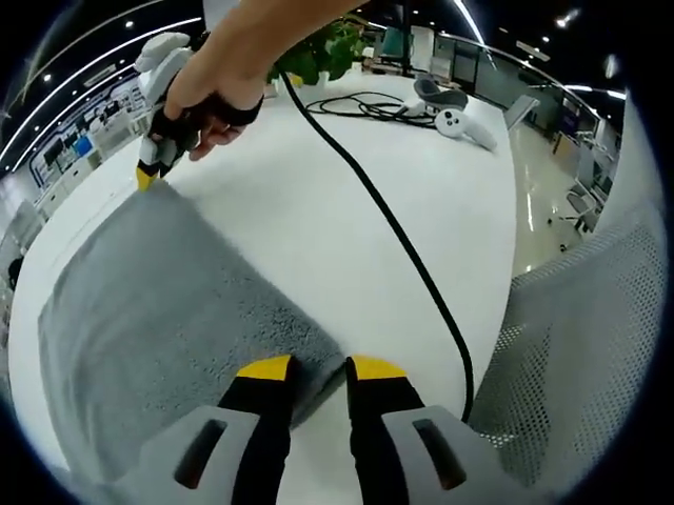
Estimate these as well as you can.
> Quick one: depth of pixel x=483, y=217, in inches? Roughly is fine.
8
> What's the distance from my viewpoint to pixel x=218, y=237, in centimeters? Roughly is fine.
18
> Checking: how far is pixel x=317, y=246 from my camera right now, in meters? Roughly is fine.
0.18
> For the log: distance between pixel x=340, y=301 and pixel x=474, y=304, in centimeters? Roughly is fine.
10
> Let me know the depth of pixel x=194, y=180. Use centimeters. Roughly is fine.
26
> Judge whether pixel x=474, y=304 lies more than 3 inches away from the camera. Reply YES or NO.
YES
